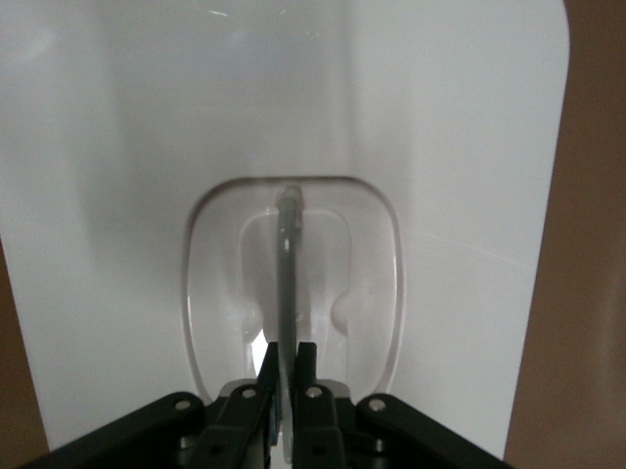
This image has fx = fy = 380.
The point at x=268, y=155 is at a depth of 232 mm.
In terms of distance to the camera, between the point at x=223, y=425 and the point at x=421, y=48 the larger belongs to the point at x=421, y=48.
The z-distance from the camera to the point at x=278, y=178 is 237 mm.
